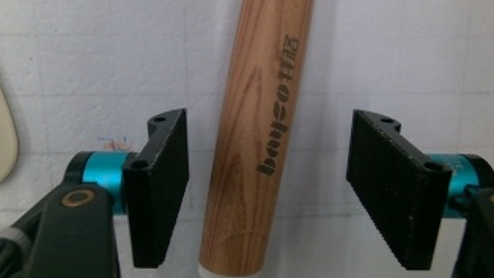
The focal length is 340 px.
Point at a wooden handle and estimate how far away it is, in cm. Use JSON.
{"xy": [274, 22], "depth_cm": 9.4}
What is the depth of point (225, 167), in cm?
9.8
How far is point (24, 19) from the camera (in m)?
0.11
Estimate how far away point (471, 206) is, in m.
0.07
